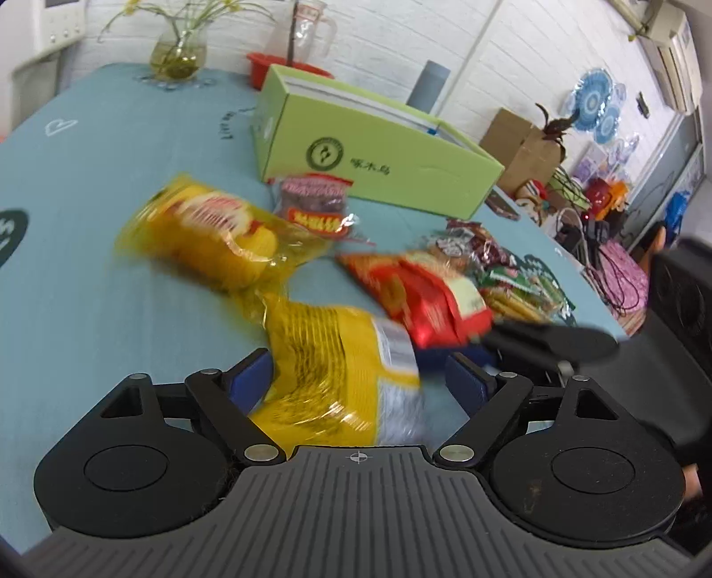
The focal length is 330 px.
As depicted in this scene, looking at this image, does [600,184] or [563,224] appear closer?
[563,224]

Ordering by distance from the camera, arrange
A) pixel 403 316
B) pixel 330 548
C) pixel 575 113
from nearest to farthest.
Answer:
pixel 330 548 < pixel 403 316 < pixel 575 113

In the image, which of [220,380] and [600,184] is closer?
[220,380]

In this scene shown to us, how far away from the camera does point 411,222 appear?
0.35m

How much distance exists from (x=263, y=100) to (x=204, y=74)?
13.62 inches

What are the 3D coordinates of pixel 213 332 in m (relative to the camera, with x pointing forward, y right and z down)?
(0.165, -0.081, 0.029)

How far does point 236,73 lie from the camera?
59.8 cm

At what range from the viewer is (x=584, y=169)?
1.31 metres

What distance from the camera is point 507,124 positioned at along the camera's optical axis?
2.962 ft

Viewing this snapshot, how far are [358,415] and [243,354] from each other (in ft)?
0.23

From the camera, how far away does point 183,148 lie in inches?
11.32

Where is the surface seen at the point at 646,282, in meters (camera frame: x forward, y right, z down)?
(1.490, 1.756, 0.023)

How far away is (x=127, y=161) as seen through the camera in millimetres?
236

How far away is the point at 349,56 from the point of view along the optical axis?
0.67 m

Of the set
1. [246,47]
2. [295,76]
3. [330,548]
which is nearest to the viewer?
[330,548]

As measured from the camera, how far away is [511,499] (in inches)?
1.75

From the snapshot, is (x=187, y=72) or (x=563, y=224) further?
(x=563, y=224)

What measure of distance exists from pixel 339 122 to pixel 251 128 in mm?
180

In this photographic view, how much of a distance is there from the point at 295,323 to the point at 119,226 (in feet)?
0.50

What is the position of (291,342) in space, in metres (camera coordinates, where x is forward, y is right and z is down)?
(0.149, -0.033, 0.029)

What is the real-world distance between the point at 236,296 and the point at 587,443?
0.18m

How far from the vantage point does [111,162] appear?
0.23 meters

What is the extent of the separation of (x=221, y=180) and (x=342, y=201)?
11.6 cm
